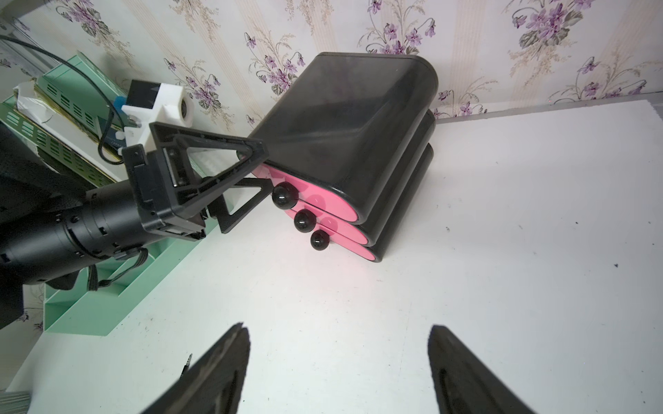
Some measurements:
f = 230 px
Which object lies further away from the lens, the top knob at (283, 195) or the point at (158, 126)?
The top knob at (283, 195) sits farther back.

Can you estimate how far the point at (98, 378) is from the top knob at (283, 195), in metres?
Looks like 0.476 metres.

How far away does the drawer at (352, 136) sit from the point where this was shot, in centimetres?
About 23.8 centimetres from the camera.

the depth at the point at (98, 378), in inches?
Roughly 15.7 inches.

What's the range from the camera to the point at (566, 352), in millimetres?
That's 248 millimetres.

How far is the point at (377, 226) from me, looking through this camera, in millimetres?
About 278 millimetres from the camera.

